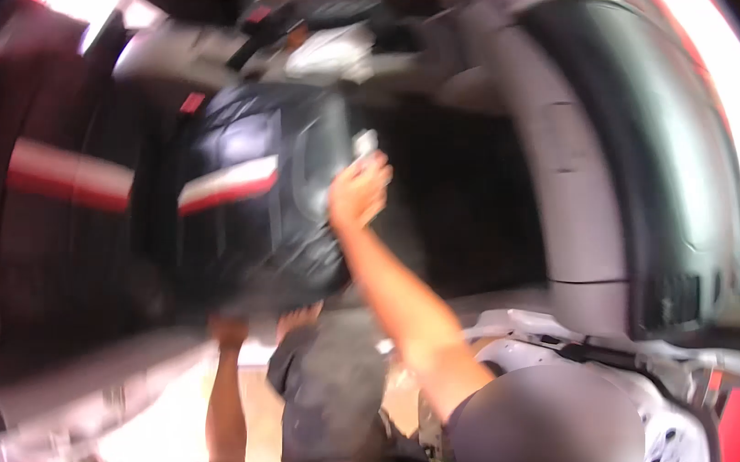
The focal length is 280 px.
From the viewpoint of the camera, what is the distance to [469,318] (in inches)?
29.10

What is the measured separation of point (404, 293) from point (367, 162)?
0.870 ft

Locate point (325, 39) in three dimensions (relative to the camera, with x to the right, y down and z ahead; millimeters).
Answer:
(-98, -460, 554)

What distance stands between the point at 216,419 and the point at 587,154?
688 millimetres

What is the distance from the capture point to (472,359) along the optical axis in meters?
0.257

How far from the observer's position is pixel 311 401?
0.240 m

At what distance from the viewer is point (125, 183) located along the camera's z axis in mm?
387

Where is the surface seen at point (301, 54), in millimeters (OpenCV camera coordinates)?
(-158, -426, 565)

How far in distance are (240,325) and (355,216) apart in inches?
13.29

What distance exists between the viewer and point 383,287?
34.3 cm

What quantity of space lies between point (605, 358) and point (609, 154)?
0.358m

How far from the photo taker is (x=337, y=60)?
1.809 feet

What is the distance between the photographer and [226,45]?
0.505 metres

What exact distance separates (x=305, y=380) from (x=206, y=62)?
673 mm

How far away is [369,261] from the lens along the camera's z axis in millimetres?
383

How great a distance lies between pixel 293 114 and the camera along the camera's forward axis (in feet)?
1.659

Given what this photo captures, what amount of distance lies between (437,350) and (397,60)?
58.7cm

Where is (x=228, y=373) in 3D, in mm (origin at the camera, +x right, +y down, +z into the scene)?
(-289, 287, 470)
